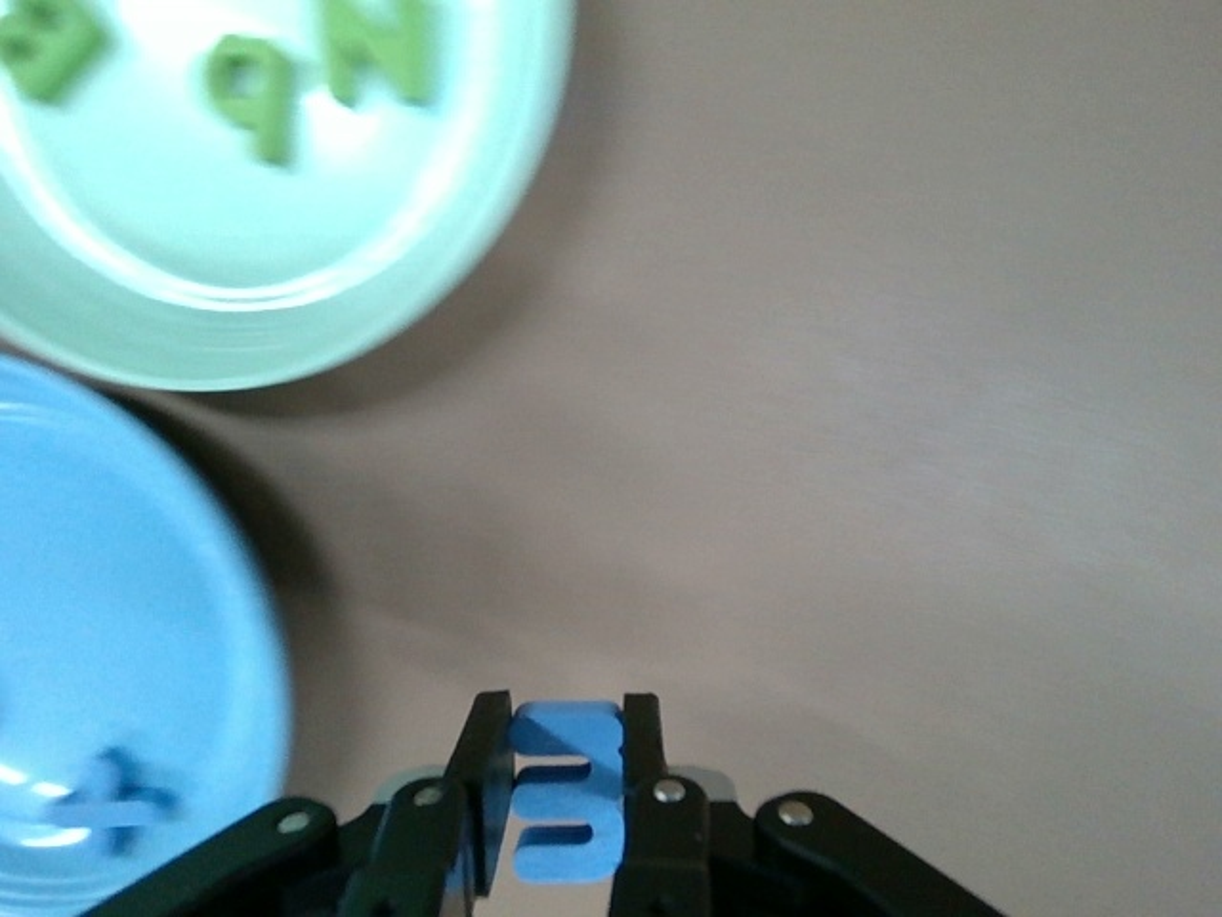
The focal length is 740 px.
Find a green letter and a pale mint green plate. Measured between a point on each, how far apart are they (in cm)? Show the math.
Green letter: at (249, 75), depth ≈ 21.6 cm
Pale mint green plate: at (197, 249), depth ≈ 22.2 cm
Gap in the image plane ≈ 5.3 cm
Depth gap = 22.2 − 21.6 = 0.6 cm
Straight-line distance = √(gap in the image plane² + depth gap²) = √(5.3² + 0.6²) = 5.3 cm
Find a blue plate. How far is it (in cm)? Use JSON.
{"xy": [142, 658], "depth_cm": 24.0}
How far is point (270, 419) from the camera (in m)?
0.228
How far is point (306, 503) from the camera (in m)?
0.231
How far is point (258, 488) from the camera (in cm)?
23.2
